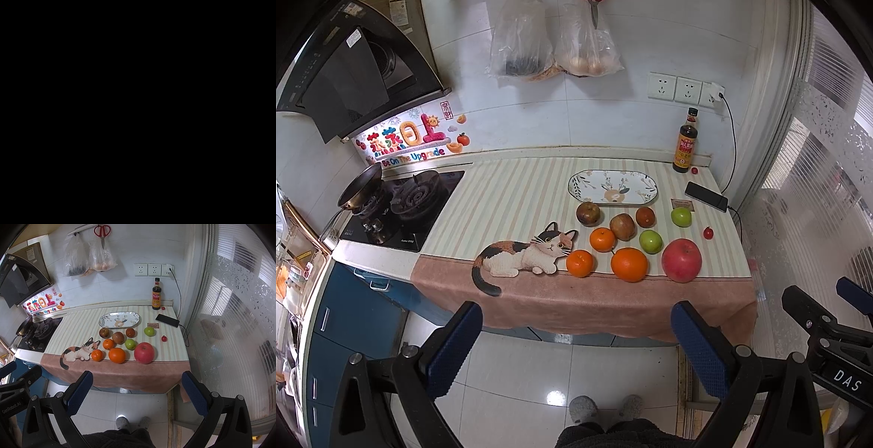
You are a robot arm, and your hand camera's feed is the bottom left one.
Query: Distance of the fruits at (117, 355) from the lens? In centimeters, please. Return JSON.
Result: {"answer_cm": 48.7}
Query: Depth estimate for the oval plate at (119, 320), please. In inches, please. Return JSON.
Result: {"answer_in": 27.8}
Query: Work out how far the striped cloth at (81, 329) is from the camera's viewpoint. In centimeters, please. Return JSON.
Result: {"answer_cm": 69.5}
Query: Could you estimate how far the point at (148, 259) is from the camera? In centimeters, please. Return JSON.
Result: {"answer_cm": 53.1}
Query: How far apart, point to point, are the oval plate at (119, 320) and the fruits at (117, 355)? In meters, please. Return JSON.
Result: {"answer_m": 0.298}
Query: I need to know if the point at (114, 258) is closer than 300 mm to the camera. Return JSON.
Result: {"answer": false}
